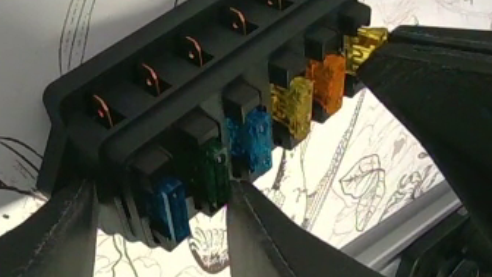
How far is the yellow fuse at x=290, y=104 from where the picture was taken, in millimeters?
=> 156mm
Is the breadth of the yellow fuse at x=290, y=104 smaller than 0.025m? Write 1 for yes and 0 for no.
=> 1
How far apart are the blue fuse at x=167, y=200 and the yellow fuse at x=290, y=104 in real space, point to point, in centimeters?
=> 4.7cm
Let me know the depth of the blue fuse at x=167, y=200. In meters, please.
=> 0.132m
